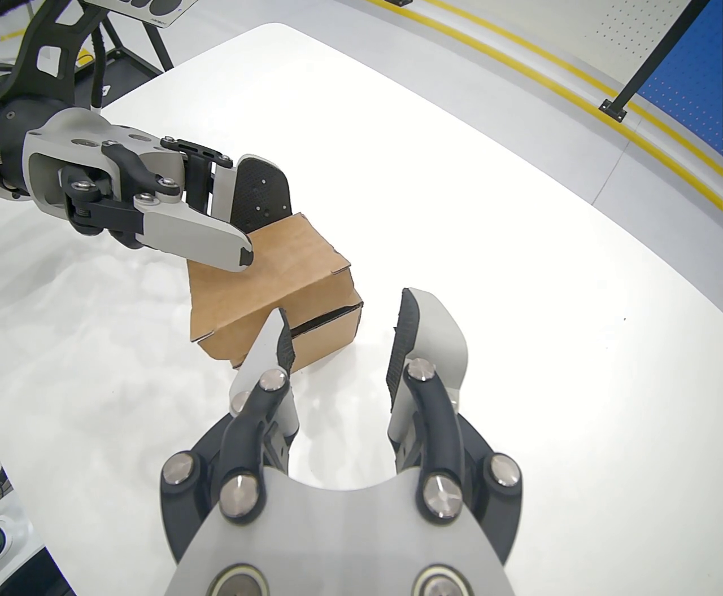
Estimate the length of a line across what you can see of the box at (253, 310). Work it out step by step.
True size ≈ 8.5 cm
Edge pixels: (191, 339), (349, 267)
Size in the image = √((349 - 191)² + (339 - 267)²) = 174 px
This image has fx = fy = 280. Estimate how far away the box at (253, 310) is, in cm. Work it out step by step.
Distance = focal length × true size / size in the image = 280 × 8.5 / 174 = 13.7 cm
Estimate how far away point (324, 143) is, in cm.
32.5
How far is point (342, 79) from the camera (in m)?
0.371
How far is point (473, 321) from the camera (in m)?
0.251
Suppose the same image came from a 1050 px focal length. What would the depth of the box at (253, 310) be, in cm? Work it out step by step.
Distance = focal length × true size / size in the image = 1050 × 8.5 / 174 = 51.3 cm
